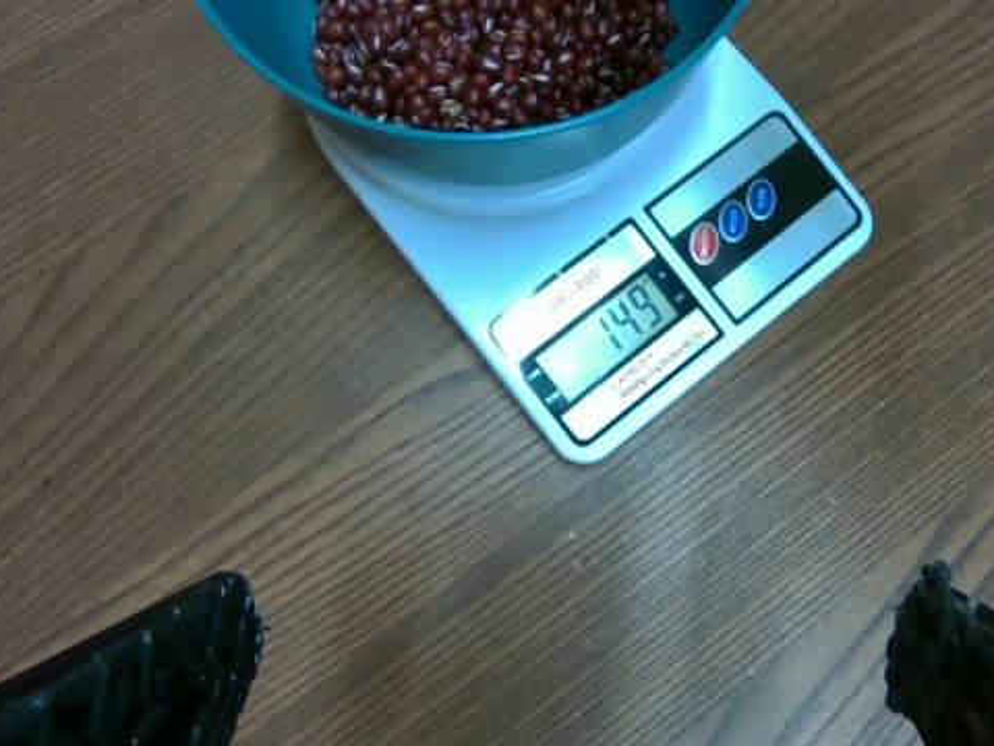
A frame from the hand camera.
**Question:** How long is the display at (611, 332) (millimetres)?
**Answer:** Best guess, 51 millimetres.

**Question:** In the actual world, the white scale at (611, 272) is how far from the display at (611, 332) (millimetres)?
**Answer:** 22 millimetres

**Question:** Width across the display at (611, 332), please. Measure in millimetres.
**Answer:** Looks like 21 millimetres.

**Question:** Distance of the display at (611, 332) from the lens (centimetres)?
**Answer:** 24.4 centimetres, roughly.

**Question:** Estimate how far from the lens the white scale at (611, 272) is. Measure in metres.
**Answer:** That's 0.247 metres.

